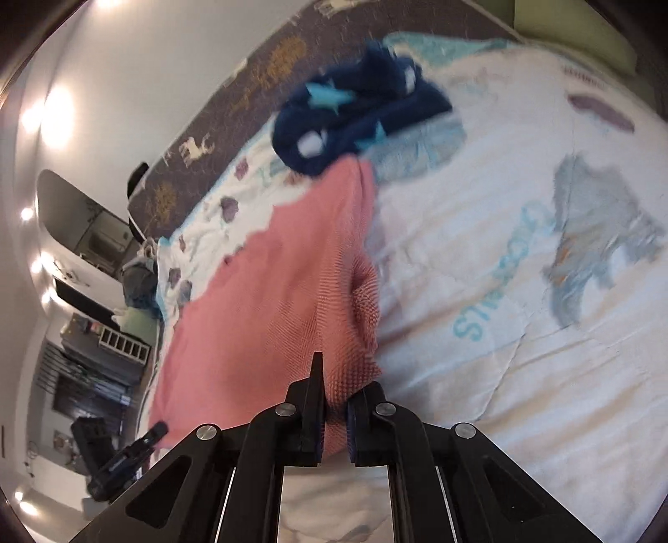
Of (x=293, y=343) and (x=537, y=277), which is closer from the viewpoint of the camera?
(x=537, y=277)

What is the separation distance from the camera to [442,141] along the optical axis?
187 millimetres

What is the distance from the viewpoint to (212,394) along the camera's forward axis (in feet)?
0.699

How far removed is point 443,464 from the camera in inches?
2.42

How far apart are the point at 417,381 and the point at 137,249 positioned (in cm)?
396.7

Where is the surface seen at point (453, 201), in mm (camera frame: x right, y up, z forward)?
(76, 60, 147)

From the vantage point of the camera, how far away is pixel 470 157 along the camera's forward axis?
0.517 ft

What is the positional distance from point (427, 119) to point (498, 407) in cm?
26.7

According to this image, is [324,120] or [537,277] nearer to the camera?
[537,277]

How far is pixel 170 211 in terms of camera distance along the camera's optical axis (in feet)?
3.624

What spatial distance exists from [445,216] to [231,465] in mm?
166

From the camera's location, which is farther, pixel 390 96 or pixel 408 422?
pixel 390 96

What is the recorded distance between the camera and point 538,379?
77mm

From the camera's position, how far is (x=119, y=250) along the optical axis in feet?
9.029

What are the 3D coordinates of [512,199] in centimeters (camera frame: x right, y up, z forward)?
(10.6, 5.6, 12.0)

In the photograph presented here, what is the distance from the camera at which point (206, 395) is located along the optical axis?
0.219 m

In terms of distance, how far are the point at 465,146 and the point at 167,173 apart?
1419 millimetres

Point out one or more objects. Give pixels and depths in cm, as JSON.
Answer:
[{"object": "navy star-print garment", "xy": [359, 120], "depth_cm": 23.3}]
